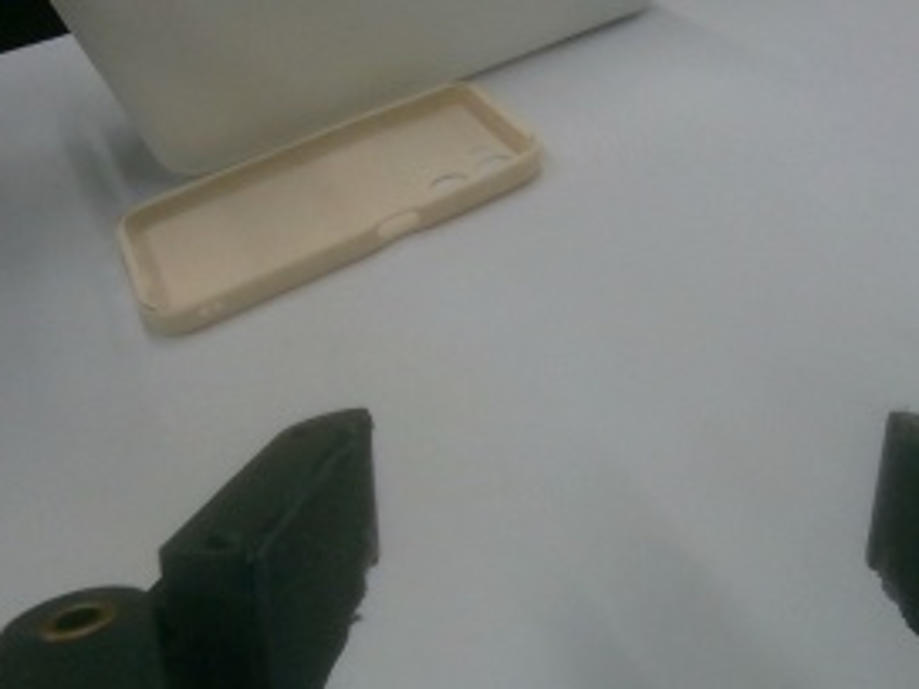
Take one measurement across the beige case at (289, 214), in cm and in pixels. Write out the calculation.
Real span ≈ 16.7 cm
Edges: (131, 284), (509, 118)
Span in pixels = √((509 - 131)² + (284 - 118)²) = 413 px
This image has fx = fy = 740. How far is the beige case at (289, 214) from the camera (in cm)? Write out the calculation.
Depth = focal length · real span / span in pixels = 740 · 16.7 / 413 = 29.9 cm
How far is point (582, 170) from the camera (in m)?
0.304
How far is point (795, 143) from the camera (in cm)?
30.2
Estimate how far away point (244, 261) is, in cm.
28.7
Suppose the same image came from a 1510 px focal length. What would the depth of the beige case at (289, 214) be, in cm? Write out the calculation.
Depth = focal length · real span / span in pixels = 1510 · 16.7 / 413 = 61.1 cm
